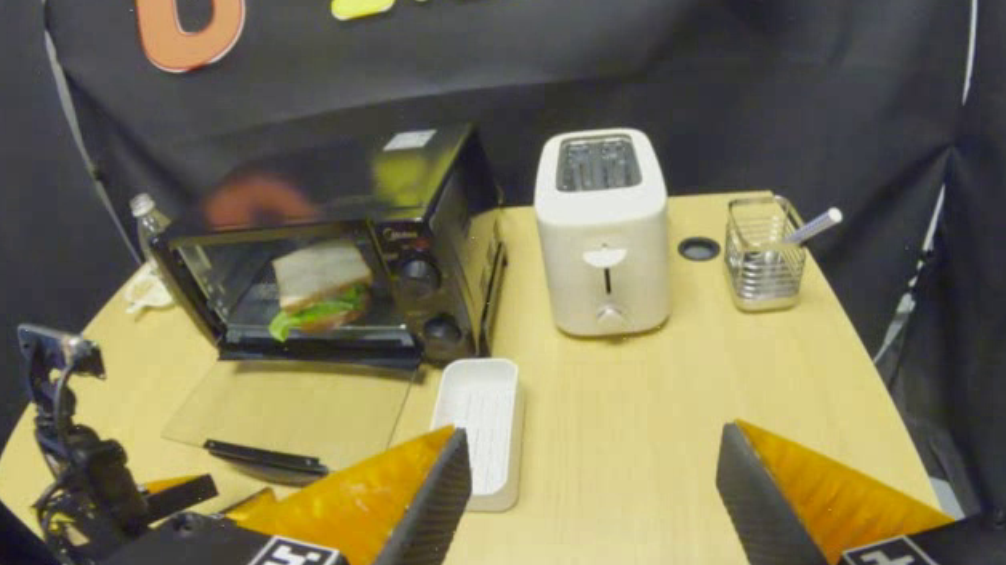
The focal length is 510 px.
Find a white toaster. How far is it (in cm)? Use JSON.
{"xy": [603, 197], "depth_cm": 46.3}
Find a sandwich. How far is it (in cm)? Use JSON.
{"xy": [324, 274], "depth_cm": 54.1}
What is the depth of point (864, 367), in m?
0.42
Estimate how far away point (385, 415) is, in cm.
46.2
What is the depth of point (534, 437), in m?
0.42
